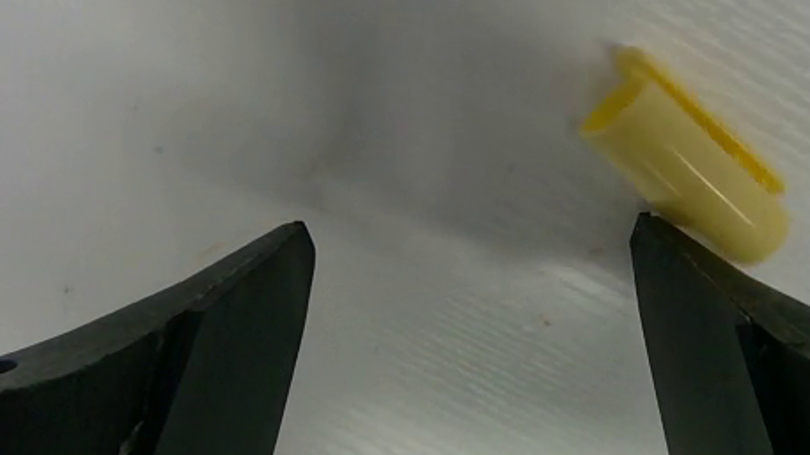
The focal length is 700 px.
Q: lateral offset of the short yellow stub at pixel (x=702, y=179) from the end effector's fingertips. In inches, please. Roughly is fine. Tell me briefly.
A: Estimate: 2 inches to the right.
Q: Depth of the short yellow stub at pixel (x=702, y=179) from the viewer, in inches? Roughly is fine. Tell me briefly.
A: 6 inches.
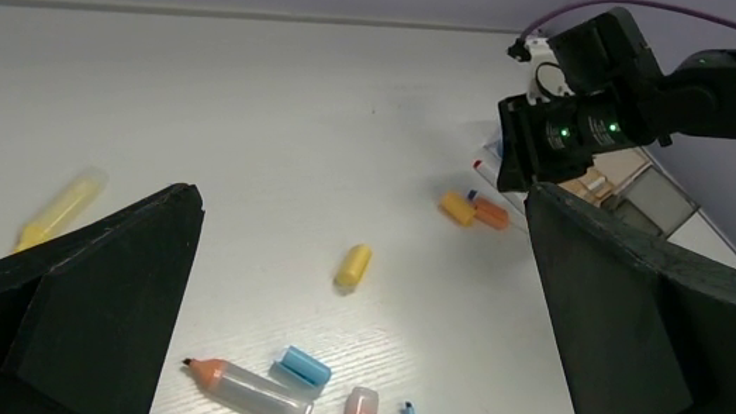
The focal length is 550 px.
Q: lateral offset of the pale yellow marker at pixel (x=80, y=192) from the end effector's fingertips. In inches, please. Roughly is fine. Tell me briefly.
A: Estimate: 10 inches to the left.
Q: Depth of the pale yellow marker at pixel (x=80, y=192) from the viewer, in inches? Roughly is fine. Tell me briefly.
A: 18 inches.
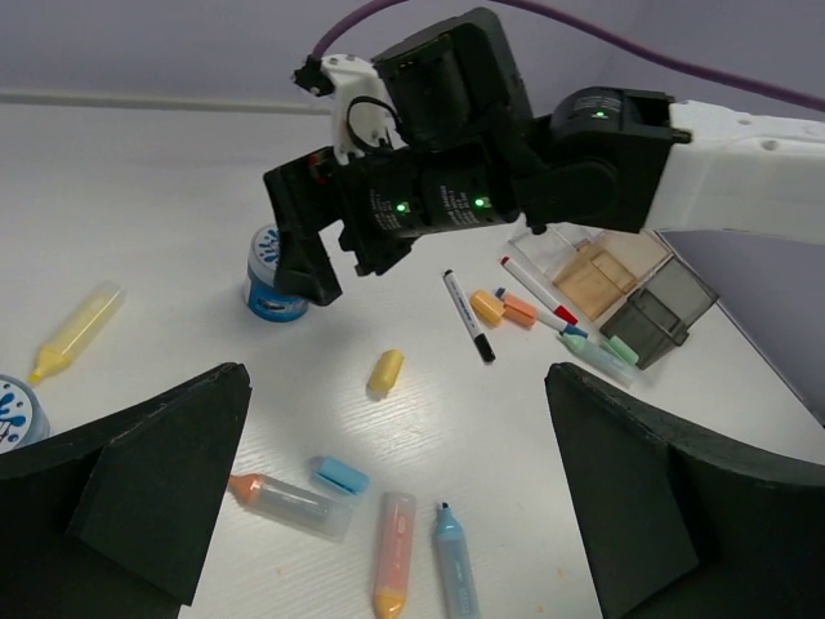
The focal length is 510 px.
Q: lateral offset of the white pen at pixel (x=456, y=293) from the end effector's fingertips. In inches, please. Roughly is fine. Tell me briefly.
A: Estimate: 2 inches to the right.
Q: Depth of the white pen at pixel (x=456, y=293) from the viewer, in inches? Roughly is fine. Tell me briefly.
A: 23 inches.
